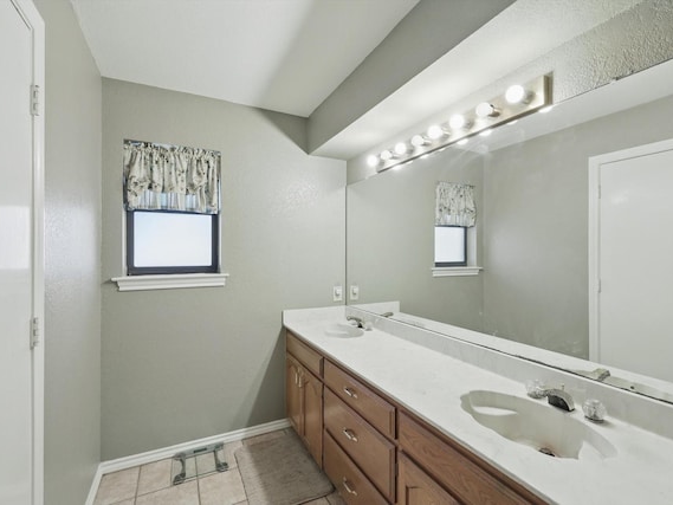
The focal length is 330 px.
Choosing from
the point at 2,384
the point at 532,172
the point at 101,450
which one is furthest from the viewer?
the point at 101,450

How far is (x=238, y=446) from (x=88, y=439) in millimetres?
934

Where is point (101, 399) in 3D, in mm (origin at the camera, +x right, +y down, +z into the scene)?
(-1505, 940, 2155)

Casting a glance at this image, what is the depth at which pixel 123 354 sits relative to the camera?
7.25 ft

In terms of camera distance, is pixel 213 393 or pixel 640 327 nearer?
pixel 640 327

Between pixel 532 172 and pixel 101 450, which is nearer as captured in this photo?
pixel 532 172

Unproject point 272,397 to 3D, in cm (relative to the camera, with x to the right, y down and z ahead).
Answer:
(-50, 115, 262)

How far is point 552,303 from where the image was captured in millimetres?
1369

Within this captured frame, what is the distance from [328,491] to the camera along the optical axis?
6.34 ft

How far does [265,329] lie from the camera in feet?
8.46

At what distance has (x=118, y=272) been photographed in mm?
2181

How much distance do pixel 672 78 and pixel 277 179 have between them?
2219 mm

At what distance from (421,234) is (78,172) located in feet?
6.28

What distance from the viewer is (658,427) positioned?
97 cm

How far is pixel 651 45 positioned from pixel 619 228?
58 cm

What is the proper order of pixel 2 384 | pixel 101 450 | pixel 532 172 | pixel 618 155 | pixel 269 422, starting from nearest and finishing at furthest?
pixel 2 384 → pixel 618 155 → pixel 532 172 → pixel 101 450 → pixel 269 422

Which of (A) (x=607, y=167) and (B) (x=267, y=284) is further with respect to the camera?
(B) (x=267, y=284)

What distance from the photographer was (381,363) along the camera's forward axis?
1.65 meters

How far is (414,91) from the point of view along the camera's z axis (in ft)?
5.37

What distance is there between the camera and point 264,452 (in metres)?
2.32

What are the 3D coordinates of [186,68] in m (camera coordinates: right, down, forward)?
(-0.92, -1.13, 2.04)

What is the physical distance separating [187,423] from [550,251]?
252 cm

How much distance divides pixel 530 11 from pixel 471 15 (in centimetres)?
21
